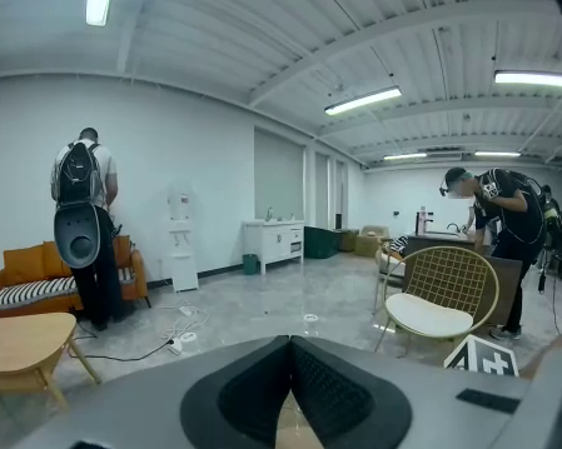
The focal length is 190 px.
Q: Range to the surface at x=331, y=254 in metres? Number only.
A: 3.86
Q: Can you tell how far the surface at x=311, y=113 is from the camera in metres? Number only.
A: 3.40
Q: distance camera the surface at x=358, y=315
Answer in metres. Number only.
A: 1.51
